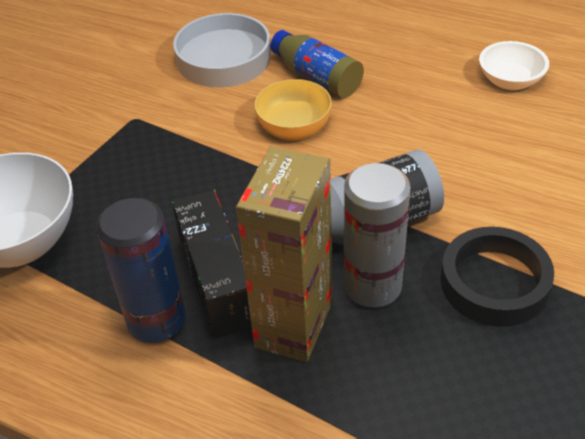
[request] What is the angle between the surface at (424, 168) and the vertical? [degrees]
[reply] Approximately 71°.
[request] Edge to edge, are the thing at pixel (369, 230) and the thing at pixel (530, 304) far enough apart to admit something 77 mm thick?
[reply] No.
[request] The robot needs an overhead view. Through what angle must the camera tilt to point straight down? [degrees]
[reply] Approximately 44°.
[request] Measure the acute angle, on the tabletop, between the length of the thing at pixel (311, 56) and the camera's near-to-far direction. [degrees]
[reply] Approximately 43°.
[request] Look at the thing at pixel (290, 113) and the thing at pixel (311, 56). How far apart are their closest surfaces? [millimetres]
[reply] Approximately 15 mm.
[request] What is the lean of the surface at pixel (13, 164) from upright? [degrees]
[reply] Approximately 13°.
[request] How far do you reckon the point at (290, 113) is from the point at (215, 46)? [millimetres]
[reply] Approximately 167 mm.
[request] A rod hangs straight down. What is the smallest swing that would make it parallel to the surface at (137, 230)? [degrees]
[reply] Approximately 90°.
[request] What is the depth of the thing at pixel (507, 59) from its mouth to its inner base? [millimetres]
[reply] Approximately 20 mm.
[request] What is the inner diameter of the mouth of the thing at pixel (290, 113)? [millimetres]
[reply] Approximately 82 mm.
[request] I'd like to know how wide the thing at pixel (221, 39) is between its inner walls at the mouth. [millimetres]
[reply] Approximately 111 mm.
